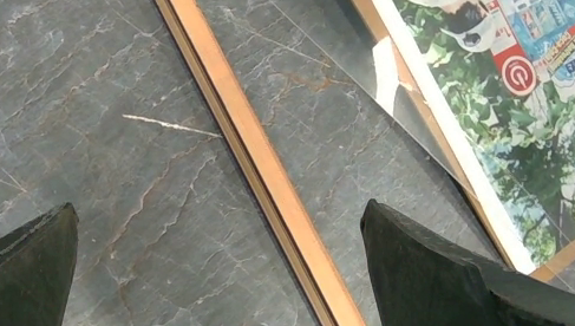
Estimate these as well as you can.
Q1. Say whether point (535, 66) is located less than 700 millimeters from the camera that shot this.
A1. Yes.

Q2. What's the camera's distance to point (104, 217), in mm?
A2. Roughly 298 millimeters from the viewpoint.

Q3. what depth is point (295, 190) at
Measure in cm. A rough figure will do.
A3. Point (295, 190) sits about 33 centimeters away.

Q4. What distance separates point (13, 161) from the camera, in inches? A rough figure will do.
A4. About 11 inches.

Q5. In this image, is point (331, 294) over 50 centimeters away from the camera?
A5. No.

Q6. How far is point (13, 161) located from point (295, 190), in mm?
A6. Somewhere around 175 millimeters.

